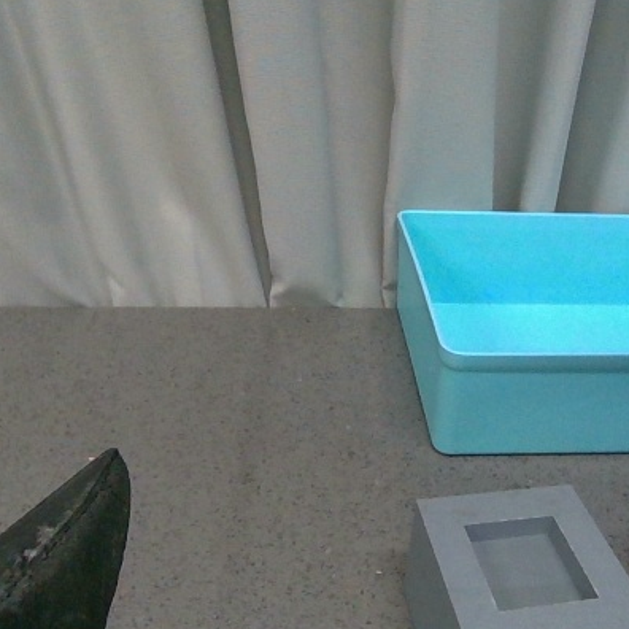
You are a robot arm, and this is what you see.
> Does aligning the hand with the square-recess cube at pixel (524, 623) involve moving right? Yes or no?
yes
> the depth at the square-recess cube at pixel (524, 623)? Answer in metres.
roughly 0.282m
